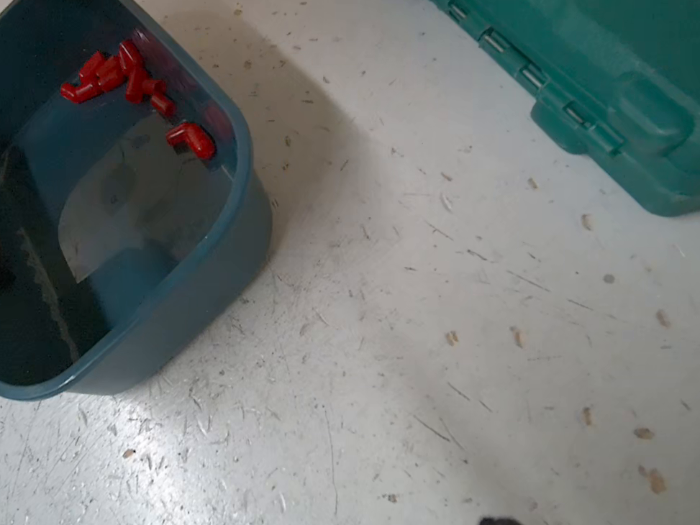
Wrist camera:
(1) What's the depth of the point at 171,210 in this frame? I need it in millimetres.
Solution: 268
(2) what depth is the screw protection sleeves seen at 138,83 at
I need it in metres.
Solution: 0.291
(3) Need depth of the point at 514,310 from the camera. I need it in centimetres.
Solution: 22.2
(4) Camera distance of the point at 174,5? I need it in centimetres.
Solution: 32.7
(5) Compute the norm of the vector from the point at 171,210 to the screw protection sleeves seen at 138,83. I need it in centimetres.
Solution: 8.8
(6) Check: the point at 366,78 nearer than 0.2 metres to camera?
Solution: No
